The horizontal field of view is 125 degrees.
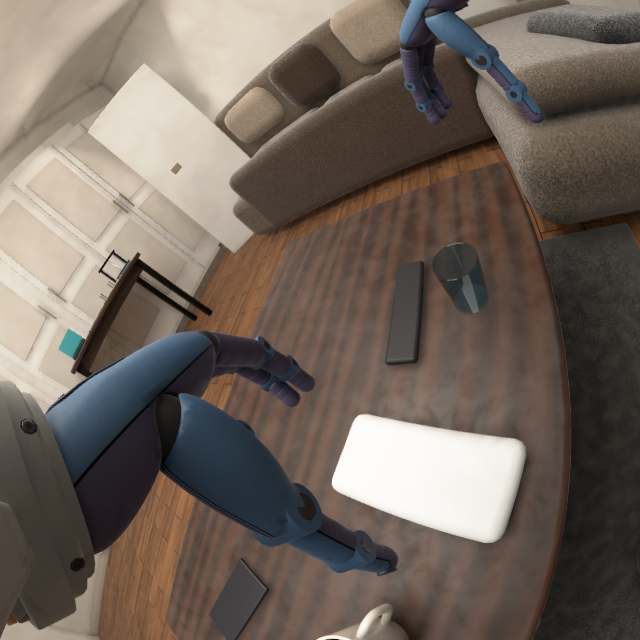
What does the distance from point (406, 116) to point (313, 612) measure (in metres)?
1.774

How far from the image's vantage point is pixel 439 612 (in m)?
0.194

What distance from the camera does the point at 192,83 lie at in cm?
200.0

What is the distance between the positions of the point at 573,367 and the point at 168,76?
11.784 ft

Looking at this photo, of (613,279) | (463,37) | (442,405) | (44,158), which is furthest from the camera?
(44,158)

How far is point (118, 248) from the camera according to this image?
211.1 cm

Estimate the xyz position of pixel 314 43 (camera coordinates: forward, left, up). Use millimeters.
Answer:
(1336, 36, 1834)

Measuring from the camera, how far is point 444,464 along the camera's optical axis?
0.916 feet

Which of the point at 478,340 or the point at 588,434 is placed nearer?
the point at 478,340

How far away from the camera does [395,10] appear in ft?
3.205

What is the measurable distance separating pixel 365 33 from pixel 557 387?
2.014 meters

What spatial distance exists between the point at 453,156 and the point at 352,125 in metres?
0.602

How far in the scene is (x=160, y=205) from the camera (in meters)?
2.459

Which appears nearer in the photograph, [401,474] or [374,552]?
[374,552]

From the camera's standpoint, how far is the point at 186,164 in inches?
84.61

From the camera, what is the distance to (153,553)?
1191mm

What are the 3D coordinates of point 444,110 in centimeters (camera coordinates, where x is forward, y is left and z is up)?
(26.8, -15.0, 25.2)

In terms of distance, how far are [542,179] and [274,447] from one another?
36.87 inches

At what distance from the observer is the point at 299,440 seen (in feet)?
1.560

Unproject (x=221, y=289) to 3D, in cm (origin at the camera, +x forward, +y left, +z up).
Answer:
(248.4, 86.9, 26.9)

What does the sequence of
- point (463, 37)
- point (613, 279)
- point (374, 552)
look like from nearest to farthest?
point (374, 552) < point (463, 37) < point (613, 279)

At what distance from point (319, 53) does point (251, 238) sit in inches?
70.12

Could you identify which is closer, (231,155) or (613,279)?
(613,279)
